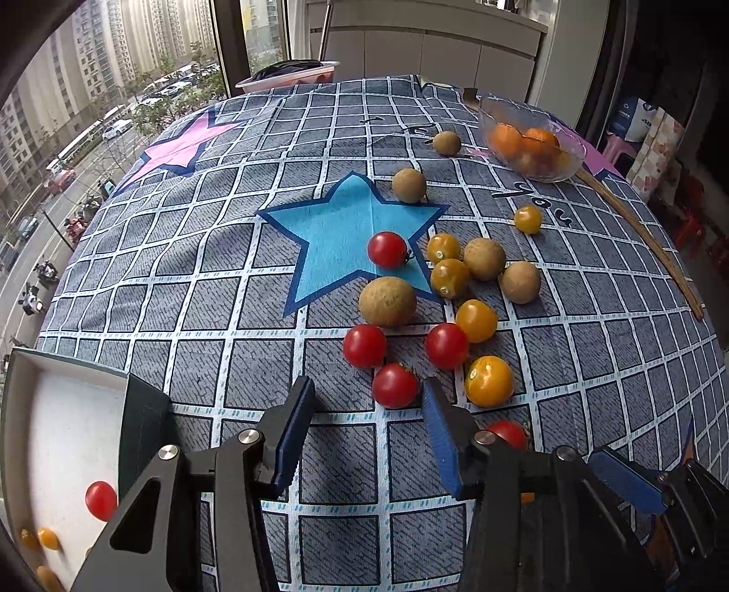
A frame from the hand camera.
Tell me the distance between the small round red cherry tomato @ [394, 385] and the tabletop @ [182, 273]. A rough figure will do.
That's roughly 15 cm.
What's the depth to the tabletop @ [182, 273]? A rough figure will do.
Its depth is about 16 cm.
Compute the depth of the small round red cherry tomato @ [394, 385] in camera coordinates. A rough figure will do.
Estimated at 11 cm.
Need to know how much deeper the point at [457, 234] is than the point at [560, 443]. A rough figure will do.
That's about 7 cm.
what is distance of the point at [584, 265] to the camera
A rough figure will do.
That's 17 cm.
